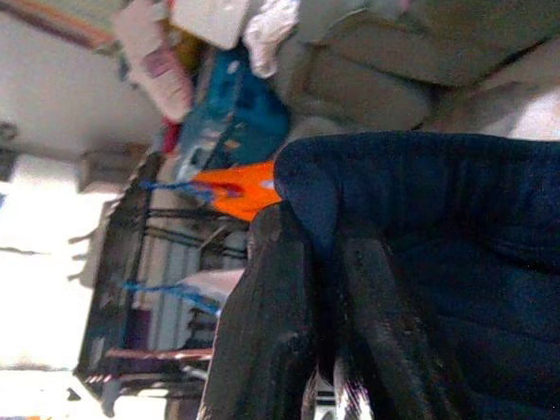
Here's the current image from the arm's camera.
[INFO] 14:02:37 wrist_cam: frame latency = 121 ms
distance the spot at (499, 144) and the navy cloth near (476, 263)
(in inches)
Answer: 1.4 inches.
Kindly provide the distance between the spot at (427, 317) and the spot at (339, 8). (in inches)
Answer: 34.2 inches.
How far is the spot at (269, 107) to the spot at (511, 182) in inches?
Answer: 40.2 inches.
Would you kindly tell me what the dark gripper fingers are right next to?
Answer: The gripper fingers are right next to the navy fabric.
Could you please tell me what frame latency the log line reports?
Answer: The log line reports a frame latency of 121 ms.
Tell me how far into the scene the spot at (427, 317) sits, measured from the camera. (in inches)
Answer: 2.4 inches.
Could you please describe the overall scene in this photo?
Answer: The photo shows a blurry, cluttered indoor space seen at a tilted angle, with dark gripper fingers reaching in from the bottom against a piece of navy fabric. Behind them are a bright orange item, a teal object, some olive-grey fabric and a dark rack-like frame. Bright light comes in from the left side.
